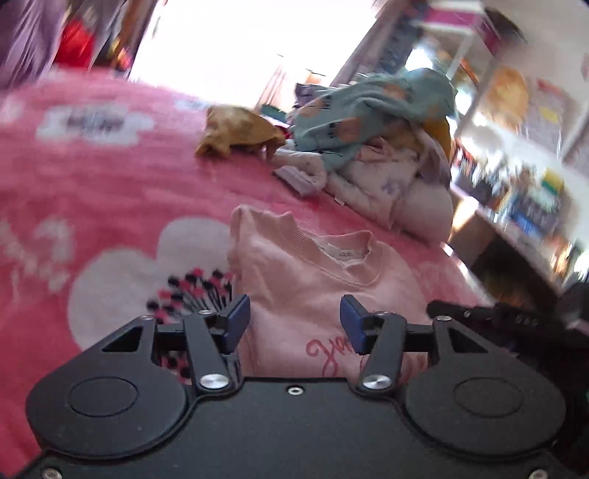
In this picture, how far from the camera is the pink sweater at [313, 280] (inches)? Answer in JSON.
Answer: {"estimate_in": 7.9}
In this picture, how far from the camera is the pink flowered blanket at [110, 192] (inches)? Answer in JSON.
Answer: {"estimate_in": 8.7}
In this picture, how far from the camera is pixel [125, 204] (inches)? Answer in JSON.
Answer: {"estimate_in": 8.6}
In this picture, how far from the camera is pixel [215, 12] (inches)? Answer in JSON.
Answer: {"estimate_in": 91.4}
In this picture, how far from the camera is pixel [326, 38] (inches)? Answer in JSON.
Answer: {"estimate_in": 109.8}
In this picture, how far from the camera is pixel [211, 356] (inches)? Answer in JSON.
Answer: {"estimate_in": 2.8}
